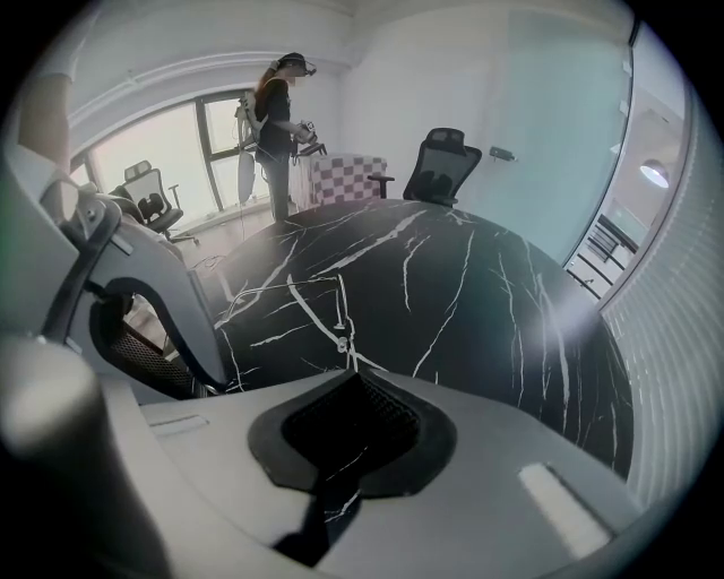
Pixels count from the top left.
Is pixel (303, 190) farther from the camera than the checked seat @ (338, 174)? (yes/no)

yes

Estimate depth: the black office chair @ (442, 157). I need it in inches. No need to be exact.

Its depth is about 42 in.

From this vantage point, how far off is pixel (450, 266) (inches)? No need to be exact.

Roughly 10 in from the viewpoint.

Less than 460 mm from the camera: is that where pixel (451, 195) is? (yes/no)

no

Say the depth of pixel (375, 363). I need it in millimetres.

Its depth is about 145 mm.

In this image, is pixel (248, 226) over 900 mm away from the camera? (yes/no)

yes

